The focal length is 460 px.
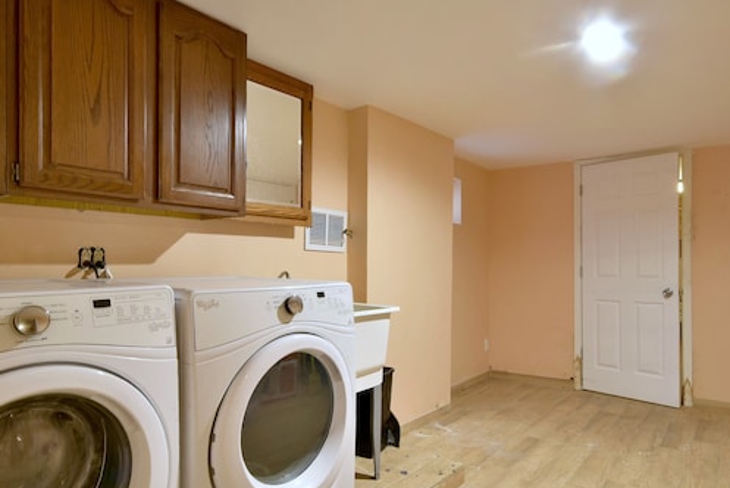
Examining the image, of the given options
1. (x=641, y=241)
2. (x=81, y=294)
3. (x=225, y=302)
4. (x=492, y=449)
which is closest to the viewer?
(x=81, y=294)

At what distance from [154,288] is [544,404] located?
134 inches

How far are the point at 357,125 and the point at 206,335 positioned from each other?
1.93 metres

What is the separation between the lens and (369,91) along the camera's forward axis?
2604 millimetres

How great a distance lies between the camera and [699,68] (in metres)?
2.25

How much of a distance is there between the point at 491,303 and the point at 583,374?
3.42 ft

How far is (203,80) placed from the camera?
182cm

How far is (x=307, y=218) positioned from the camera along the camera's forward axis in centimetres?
247

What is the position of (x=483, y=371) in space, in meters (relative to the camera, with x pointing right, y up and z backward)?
(1.16, -1.24, -4.52)

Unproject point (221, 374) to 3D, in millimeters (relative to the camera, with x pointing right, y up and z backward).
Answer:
(-388, -351, -1243)

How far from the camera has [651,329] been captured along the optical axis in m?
3.78

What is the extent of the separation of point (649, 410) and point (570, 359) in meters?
0.76

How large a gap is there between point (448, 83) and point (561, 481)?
7.06 feet

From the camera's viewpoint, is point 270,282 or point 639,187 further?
point 639,187

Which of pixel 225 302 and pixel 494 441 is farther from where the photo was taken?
pixel 494 441

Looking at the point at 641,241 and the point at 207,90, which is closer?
the point at 207,90

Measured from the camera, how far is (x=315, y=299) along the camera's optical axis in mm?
1524

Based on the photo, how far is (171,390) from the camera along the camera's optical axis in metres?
1.15

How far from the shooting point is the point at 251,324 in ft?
4.33

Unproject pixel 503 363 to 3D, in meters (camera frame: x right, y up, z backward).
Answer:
(1.36, -1.19, -4.57)

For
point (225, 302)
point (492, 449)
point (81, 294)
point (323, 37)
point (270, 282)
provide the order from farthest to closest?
point (492, 449), point (323, 37), point (270, 282), point (225, 302), point (81, 294)

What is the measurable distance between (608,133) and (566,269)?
1.37 metres

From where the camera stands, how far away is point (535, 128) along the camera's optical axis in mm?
3291
